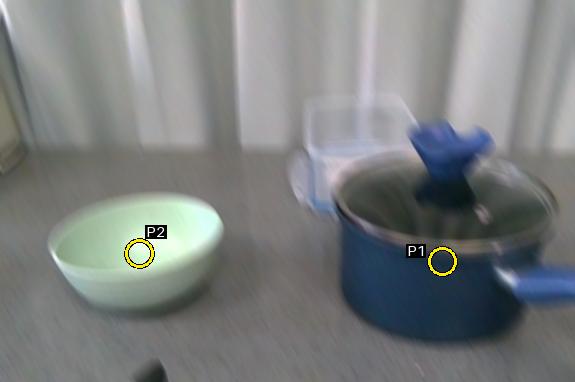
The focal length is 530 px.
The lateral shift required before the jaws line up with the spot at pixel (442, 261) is 2.6 in right.
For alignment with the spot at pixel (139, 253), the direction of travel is left.
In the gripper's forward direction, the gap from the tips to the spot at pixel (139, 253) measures 13.7 in.
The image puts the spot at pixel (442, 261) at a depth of 13.8 in.
